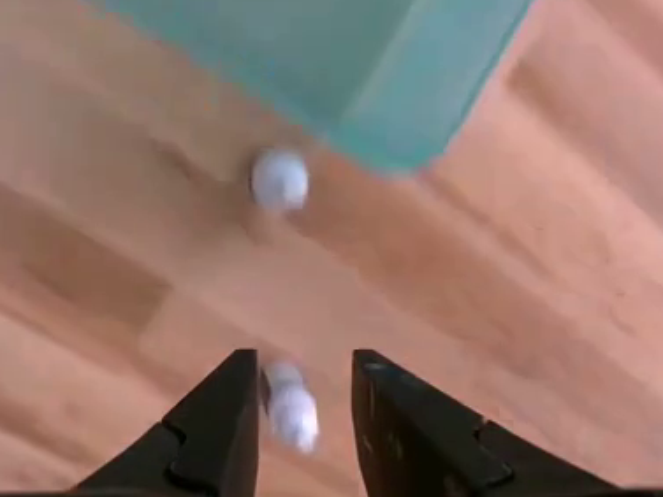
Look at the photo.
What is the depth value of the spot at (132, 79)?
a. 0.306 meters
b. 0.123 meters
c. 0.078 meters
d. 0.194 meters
d.
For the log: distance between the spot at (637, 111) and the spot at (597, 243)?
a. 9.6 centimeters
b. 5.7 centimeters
b.
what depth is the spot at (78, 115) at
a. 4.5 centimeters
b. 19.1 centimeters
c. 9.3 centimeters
b.
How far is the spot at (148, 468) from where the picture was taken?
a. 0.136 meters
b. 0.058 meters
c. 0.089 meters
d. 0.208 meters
b.
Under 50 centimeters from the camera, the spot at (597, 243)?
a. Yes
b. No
a.
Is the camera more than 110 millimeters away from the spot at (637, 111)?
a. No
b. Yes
b.
